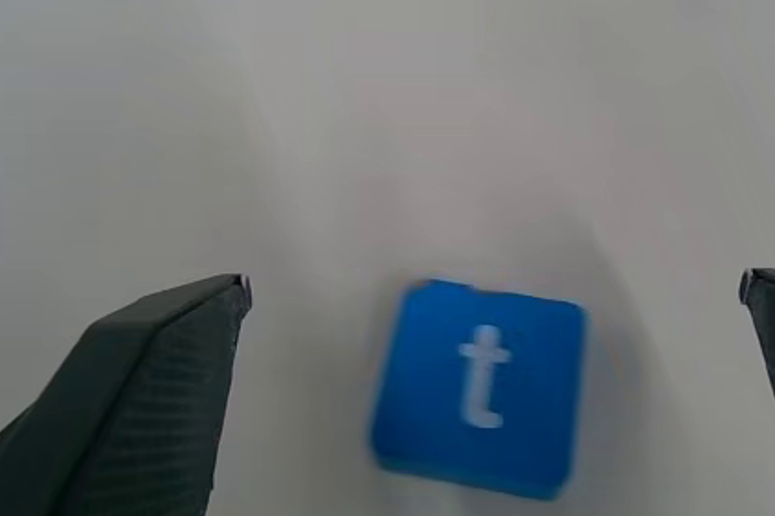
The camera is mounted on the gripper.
Exceeds 0.6 in in width: the blue block at (480,393)? Answer yes or no. Yes
For this image, determine the depth of the blue block at (480,393). Approximately 4.9 in.
